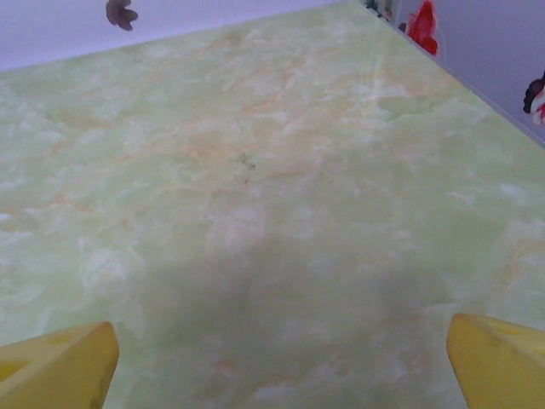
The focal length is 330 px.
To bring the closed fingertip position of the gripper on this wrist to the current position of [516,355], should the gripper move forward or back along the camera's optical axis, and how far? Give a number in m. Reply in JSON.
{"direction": "back", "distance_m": 0.026}

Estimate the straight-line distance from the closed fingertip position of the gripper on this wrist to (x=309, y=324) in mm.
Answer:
64

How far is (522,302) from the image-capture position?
0.151 meters

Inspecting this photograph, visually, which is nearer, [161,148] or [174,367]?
[174,367]

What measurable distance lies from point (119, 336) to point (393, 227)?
15.0 cm

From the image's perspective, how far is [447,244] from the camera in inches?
6.84

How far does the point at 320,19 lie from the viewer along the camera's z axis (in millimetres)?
360

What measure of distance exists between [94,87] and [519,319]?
1.163 ft

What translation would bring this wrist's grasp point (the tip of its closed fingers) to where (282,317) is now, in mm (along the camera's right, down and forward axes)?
(2, 16, 63)

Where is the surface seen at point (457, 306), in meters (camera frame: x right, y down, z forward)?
(0.085, 0.047, 0.153)

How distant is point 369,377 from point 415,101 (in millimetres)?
203

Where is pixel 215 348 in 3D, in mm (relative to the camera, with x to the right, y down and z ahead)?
(-27, 65, 149)

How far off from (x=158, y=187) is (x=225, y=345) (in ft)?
0.370

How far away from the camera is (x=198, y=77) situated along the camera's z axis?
0.299 meters

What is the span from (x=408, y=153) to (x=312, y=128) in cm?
6.9

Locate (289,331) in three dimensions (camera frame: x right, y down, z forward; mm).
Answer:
(7, 58, 151)

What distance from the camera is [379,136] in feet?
0.757

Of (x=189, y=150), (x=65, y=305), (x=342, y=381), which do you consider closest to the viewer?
(x=342, y=381)

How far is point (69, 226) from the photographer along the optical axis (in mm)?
200

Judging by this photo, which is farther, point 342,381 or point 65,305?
point 65,305

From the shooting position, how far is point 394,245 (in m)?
0.175

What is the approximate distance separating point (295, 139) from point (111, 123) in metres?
0.150

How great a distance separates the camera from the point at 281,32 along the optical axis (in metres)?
0.345

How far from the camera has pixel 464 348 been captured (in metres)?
0.085

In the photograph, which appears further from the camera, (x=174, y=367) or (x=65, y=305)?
(x=65, y=305)

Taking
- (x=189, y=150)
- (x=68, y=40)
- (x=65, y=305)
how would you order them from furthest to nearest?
1. (x=68, y=40)
2. (x=189, y=150)
3. (x=65, y=305)

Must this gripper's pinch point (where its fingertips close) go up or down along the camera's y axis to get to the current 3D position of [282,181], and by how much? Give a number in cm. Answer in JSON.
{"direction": "up", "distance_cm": 5.2}
